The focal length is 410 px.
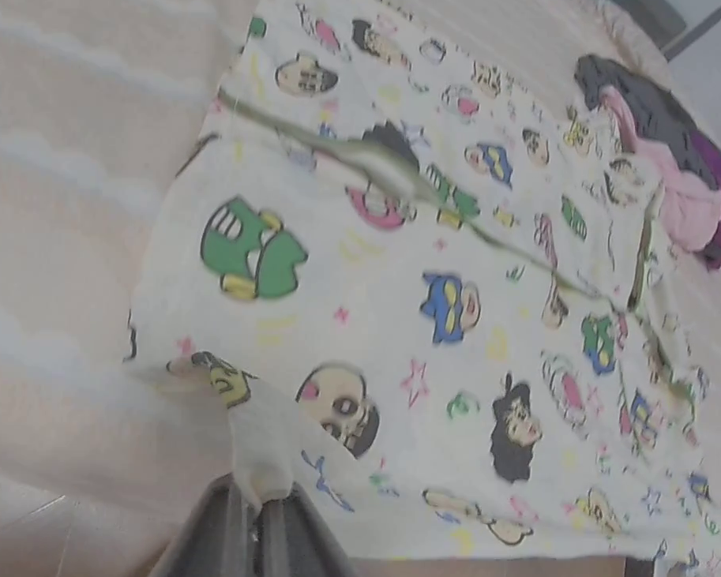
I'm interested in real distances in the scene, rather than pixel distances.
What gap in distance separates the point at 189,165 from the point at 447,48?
0.315 m

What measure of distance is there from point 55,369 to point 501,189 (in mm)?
312

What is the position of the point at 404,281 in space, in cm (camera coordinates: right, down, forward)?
(2.3, -0.4, 21.7)

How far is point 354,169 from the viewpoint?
0.763 feet

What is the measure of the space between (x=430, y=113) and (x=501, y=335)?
171 millimetres

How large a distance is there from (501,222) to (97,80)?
10.90 inches

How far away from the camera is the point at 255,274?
0.170 metres

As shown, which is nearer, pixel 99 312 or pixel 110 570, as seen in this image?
pixel 99 312

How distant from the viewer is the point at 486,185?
0.304 m

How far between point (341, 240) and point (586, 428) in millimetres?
226

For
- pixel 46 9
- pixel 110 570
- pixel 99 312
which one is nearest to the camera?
pixel 99 312

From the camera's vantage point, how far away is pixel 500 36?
0.502 m

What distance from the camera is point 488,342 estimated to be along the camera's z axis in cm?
24.4

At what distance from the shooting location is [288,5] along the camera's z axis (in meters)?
0.262

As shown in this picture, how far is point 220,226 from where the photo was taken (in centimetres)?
16.6

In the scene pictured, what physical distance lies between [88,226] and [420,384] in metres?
0.171

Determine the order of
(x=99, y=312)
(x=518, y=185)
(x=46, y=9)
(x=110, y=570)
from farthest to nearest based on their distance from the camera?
1. (x=110, y=570)
2. (x=518, y=185)
3. (x=46, y=9)
4. (x=99, y=312)

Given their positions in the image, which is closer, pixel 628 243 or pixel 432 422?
pixel 432 422

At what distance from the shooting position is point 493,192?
306 mm

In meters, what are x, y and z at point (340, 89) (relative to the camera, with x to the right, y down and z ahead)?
(-0.008, -0.126, 0.244)

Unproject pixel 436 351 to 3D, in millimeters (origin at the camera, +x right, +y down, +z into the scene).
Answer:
(40, 33, 218)

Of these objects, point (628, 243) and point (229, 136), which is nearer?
point (229, 136)

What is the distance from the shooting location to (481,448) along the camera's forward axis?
215 mm
